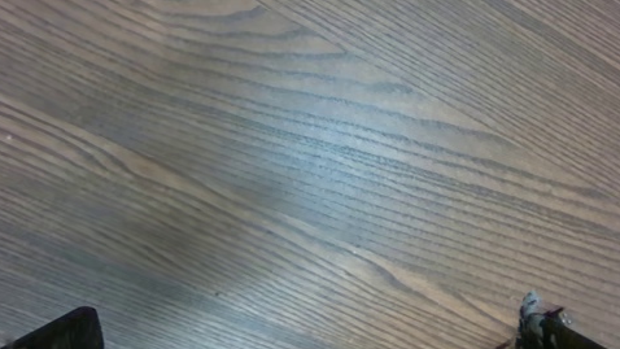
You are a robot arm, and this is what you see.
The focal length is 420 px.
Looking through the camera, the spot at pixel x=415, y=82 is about 30.2 cm away.
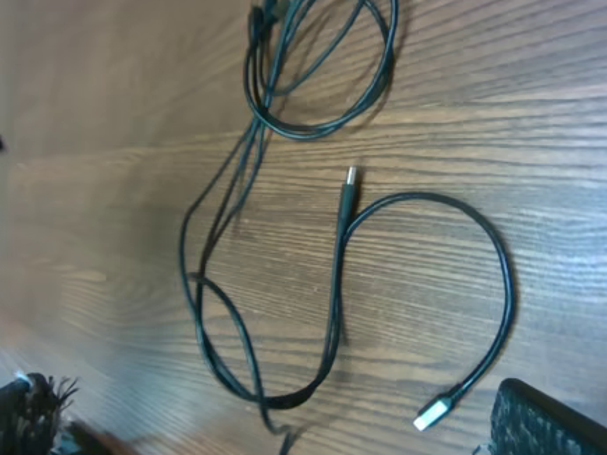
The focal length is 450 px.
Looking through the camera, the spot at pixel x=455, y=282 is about 28.2 cm away.
